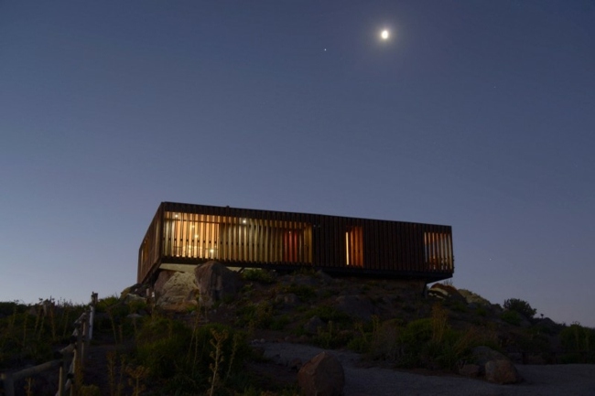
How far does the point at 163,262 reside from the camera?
26047 mm

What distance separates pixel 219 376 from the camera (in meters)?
8.80

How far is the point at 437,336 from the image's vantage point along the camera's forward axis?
486 inches

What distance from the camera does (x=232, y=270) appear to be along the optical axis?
26.9m

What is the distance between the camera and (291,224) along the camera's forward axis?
1139 inches

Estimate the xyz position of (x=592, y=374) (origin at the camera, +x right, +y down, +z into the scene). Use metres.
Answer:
(5.59, 3.35, 12.05)

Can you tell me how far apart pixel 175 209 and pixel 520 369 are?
17.4m

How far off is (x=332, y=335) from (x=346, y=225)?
14773mm

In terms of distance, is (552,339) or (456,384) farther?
(552,339)

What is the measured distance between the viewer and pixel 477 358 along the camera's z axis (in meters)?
11.6

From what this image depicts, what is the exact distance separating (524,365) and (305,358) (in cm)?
481

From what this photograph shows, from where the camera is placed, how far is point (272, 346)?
14516 mm

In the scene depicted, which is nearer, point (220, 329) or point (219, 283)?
point (220, 329)

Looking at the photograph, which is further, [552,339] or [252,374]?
[552,339]

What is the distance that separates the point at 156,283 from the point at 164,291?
9.74 feet

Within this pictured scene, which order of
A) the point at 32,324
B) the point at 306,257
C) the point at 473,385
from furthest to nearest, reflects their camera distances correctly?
the point at 306,257 → the point at 32,324 → the point at 473,385

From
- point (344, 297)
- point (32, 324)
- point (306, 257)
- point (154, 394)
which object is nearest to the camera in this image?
point (154, 394)

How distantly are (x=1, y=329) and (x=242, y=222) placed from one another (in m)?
16.4

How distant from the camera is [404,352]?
12.1 m

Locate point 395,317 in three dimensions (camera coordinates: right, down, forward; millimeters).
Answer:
(3096, 3773, 20016)

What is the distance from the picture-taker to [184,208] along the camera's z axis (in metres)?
26.9

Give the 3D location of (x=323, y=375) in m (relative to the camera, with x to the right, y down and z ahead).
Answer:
(0.38, 2.55, 9.15)

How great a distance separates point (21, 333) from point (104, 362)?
2.61m
